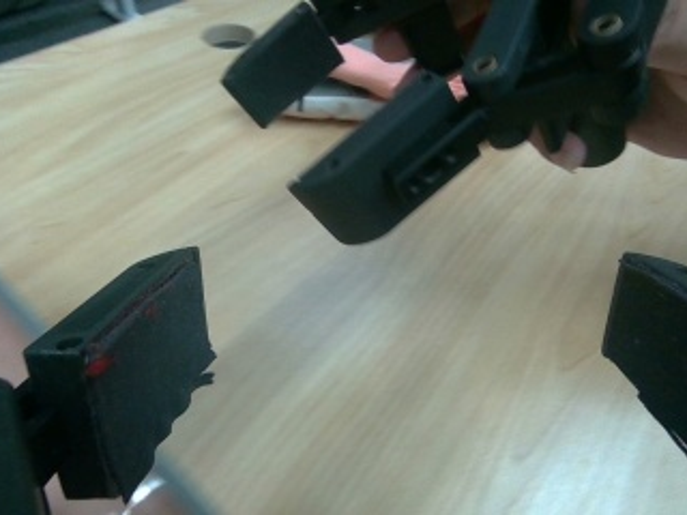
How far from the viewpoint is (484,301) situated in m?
0.270

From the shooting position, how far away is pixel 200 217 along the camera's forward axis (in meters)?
0.297

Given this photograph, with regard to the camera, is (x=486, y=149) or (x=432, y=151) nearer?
(x=432, y=151)

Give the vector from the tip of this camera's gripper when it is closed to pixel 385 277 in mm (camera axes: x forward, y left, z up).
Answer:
(163, -11, -4)

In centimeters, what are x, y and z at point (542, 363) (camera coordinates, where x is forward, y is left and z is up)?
(24.7, -10.7, -5.7)

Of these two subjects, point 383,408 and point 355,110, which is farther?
point 355,110

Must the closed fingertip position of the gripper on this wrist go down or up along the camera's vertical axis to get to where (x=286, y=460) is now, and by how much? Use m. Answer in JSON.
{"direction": "down", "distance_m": 0.083}

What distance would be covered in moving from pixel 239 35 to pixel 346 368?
359 mm

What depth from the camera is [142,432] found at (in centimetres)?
7.5

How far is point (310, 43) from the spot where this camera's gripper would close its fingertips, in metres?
0.098

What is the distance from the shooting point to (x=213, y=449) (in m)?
0.210

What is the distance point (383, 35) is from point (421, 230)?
15.0cm

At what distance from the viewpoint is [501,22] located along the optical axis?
109 millimetres

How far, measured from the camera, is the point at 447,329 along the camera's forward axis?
0.257 m

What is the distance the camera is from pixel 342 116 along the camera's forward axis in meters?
0.358

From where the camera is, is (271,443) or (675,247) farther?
(675,247)

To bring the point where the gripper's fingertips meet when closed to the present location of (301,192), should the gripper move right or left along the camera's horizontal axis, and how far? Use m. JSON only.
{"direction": "left", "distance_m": 0.025}

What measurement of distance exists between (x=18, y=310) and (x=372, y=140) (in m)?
0.228

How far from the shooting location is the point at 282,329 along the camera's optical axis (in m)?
0.250

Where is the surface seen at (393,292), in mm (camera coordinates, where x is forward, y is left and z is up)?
(270, -30, -21)

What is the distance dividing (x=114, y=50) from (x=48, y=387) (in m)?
0.436

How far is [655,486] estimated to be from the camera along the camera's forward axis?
210 mm

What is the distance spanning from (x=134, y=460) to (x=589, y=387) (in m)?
0.236

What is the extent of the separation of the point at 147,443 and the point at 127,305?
0.074 ft

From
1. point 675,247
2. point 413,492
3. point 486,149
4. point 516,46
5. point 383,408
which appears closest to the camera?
point 516,46

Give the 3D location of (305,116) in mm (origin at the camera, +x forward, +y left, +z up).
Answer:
(359, 28, 108)

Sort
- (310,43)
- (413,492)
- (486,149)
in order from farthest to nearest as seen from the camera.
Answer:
(486,149) > (413,492) > (310,43)
